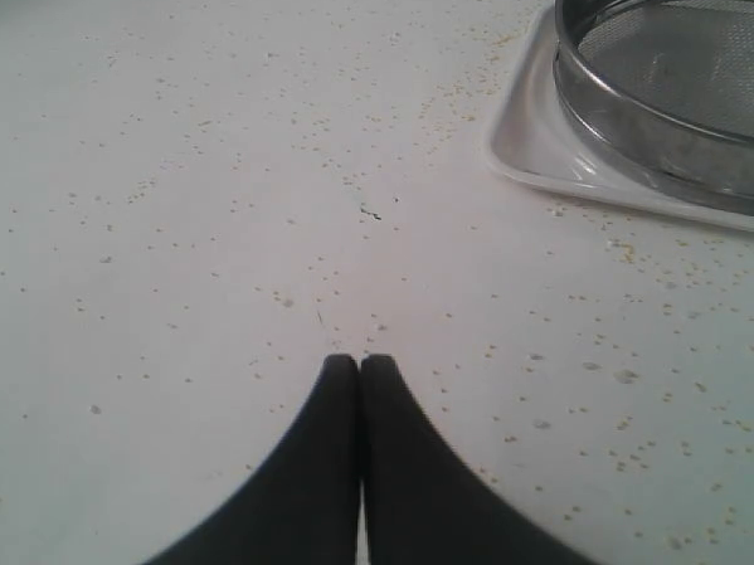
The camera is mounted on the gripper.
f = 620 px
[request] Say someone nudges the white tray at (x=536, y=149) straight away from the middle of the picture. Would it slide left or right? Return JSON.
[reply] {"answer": "right"}
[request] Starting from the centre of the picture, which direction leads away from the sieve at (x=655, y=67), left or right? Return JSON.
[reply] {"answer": "left"}
